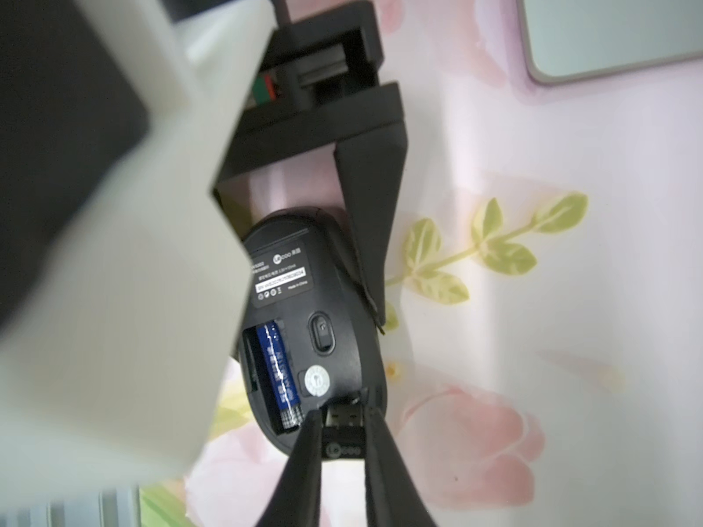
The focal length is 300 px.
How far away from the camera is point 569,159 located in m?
0.14

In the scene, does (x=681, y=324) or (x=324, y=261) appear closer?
(x=324, y=261)

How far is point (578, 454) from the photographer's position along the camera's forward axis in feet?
0.47

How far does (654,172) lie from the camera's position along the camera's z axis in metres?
0.14

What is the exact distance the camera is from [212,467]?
152 millimetres

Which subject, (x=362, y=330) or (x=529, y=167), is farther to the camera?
(x=529, y=167)

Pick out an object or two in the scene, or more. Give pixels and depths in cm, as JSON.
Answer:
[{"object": "receiver", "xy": [342, 438], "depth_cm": 8.0}, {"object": "mouse", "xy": [310, 291], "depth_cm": 11.6}]

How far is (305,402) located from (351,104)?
0.10 meters

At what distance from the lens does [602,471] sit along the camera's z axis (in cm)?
14.2

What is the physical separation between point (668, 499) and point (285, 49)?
9.03 inches

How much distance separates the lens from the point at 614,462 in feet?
0.47

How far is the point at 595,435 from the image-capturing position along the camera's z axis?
0.14 meters

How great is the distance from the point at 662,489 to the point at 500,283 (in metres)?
0.11

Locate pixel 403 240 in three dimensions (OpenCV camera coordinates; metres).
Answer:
(0.025, -0.010, 0.144)

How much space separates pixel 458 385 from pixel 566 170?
0.348ft

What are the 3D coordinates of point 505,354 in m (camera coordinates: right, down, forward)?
(0.072, 0.040, 0.143)

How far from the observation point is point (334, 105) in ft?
0.25
